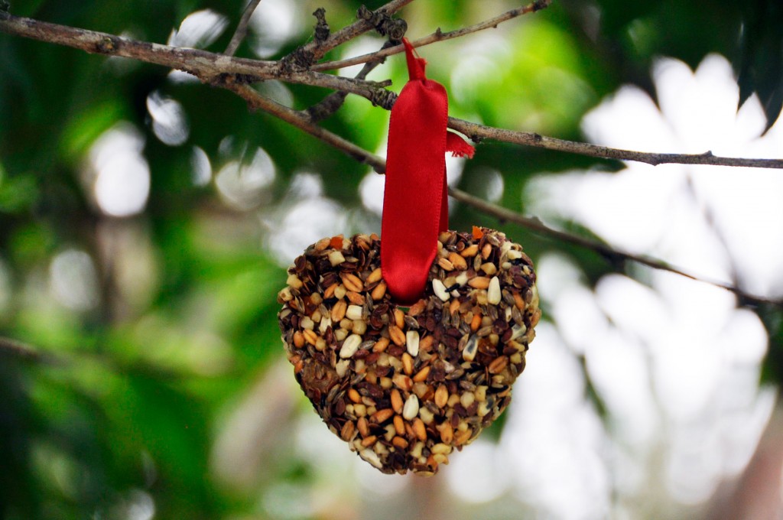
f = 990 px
**Jaw opening for the heart-shaped birdseed ornament?**
0.076 m

**Looking at this picture, how long is the red ribbon?**
0.080 m

**What does the red ribbon measure across?**
0.017 m

